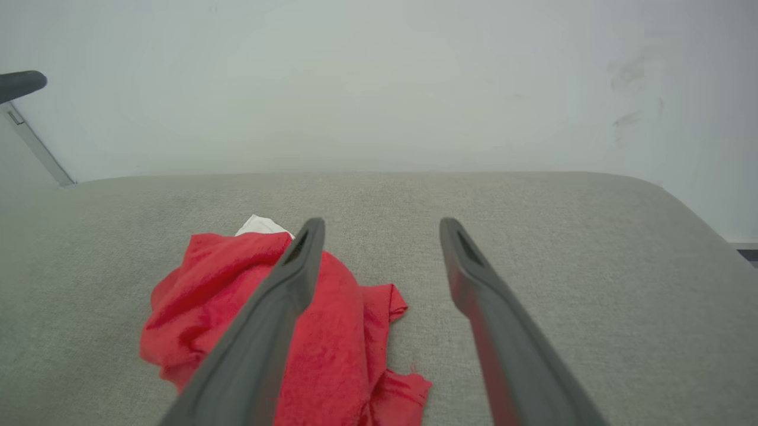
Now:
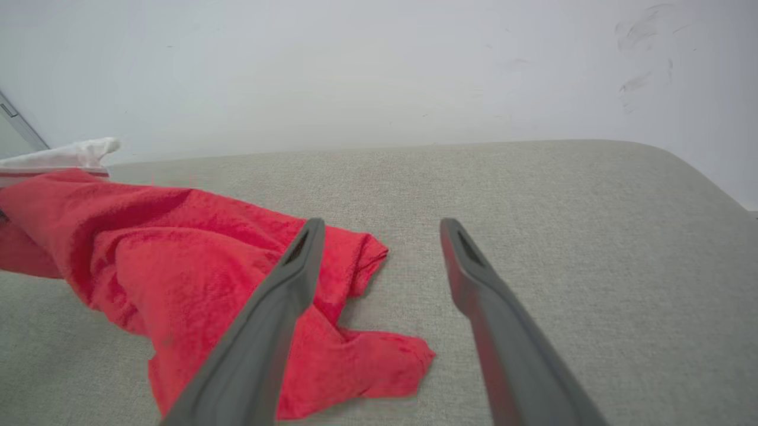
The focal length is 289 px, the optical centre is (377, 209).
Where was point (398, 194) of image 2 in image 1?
[398, 221]
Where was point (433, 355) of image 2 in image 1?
[430, 385]
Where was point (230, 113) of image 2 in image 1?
[236, 132]
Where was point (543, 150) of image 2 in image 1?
[538, 182]
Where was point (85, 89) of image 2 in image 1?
[94, 101]
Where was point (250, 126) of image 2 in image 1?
[255, 144]
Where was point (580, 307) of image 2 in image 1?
[571, 340]
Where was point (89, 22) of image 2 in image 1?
[103, 39]
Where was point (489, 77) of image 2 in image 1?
[487, 109]
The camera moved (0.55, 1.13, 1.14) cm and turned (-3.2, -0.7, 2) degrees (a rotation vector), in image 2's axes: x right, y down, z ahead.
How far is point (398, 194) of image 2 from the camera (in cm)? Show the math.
In image 1: (398, 221)
Lens distortion: small
Without the rotation = (398, 221) rotated by (3.2, 0.7, -2) degrees = (402, 204)
Parallax in y = 204 − 194 = 10 px
Pixels from centre = 204 − 209 = -5 px
Depth = (focal length × move down − pixels from centre × move ahead) / parallax = (289 × 1.13 − (-5) × 1.14) / 10 = (326.57 − (-5.7)) / 10 = 332.27 / 10 = 33.2 cm
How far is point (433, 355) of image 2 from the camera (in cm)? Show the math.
In image 1: (430, 385)
Lens distortion: small
Without the rotation = (430, 385) rotated by (3.2, 0.7, -2) degrees = (438, 362)
Parallax in y = 362 − 355 = 7 px, too small to triangulate
Depth ≈ 18.7 cm
